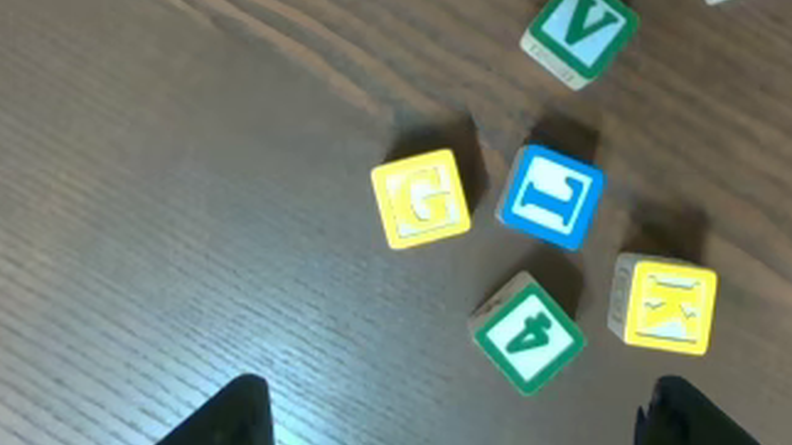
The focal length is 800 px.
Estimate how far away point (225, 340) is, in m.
0.310
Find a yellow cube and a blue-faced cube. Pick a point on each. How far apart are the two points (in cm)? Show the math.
Yellow cube: pixel (421, 197), depth ≈ 28.4 cm
Blue-faced cube: pixel (552, 192), depth ≈ 28.5 cm
Gap in the image plane ≈ 4.6 cm
Depth gap = 28.5 - 28.4 = 0.1 cm
Straight-line distance = √(gap in the image plane² + depth gap²) = √(4.6² + 0.1²) = 4.6 cm
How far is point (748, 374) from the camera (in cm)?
31.4
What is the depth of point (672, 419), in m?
0.083
